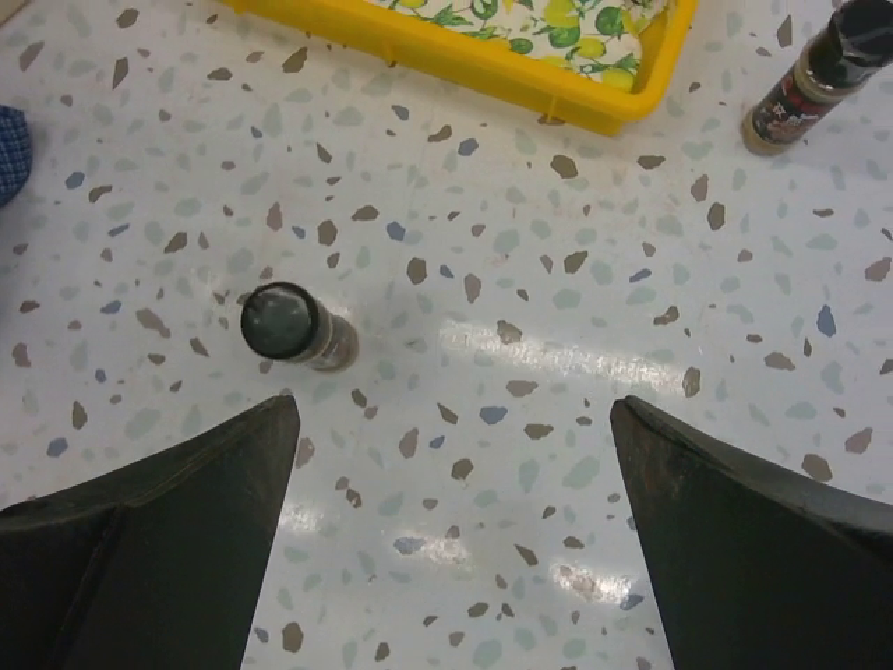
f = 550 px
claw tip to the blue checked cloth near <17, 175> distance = 43.0 centimetres
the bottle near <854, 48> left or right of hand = right
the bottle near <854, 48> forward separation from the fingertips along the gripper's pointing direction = 22.1 centimetres
